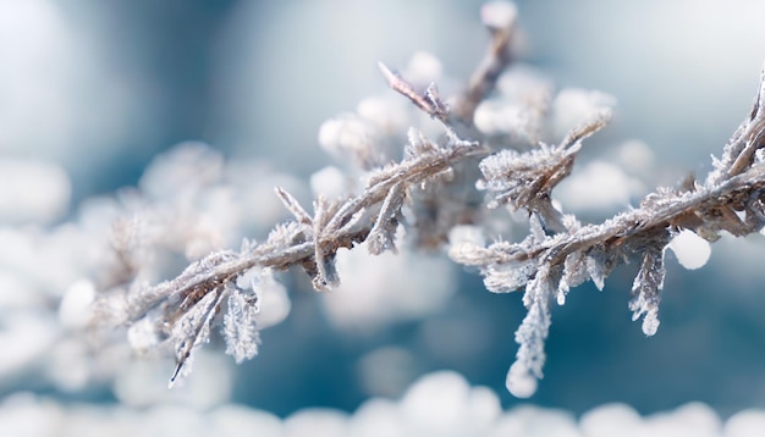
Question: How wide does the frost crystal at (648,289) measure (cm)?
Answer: 0.4 centimetres

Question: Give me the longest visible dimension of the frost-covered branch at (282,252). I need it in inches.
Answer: 2.7 inches

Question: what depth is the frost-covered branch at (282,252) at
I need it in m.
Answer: 0.174 metres

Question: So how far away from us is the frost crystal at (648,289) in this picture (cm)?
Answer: 15.9 centimetres

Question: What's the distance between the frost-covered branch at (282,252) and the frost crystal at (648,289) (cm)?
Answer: 6.1 centimetres

